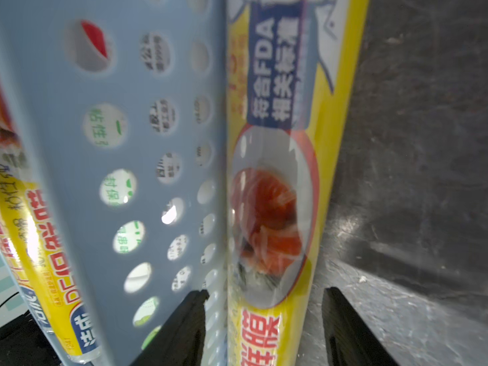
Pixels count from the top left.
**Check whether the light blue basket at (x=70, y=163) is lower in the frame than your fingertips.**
No.

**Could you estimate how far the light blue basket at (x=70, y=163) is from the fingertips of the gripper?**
Approx. 0.083 m.

